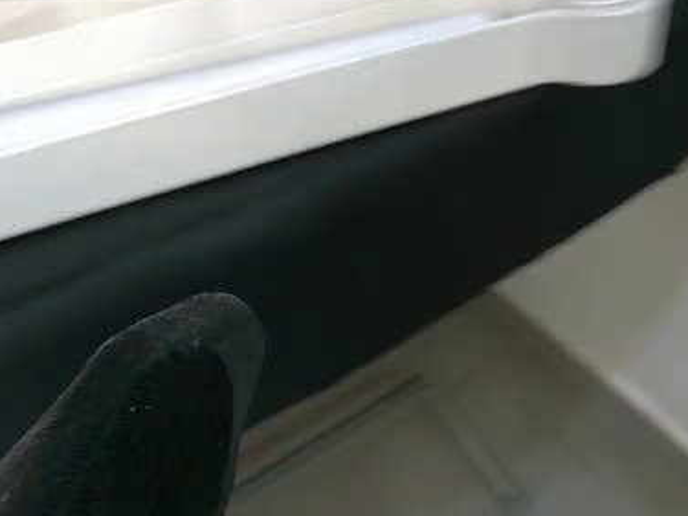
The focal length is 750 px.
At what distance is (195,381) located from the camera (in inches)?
3.20

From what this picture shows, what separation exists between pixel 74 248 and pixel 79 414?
0.219 m

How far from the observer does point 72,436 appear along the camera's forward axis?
0.226 ft

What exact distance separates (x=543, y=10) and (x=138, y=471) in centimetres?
29.9

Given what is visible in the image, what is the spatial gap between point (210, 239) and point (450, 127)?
0.113m

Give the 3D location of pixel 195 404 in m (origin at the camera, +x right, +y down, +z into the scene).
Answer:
(-0.015, 0.015, 0.081)

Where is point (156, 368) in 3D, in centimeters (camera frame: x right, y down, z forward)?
(-1.8, 1.1, 7.7)

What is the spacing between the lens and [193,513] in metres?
0.081

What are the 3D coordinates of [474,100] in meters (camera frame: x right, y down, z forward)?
(0.058, -0.070, 0.326)

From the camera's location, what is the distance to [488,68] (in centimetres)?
31.9

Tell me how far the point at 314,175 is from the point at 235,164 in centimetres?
3.1

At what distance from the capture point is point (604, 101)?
35.2 centimetres

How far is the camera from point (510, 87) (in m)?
0.328

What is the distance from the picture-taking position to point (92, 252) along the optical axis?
0.276 m

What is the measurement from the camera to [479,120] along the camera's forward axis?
32.2 centimetres

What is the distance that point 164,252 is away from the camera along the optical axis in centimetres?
27.5

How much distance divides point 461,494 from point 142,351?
950 millimetres
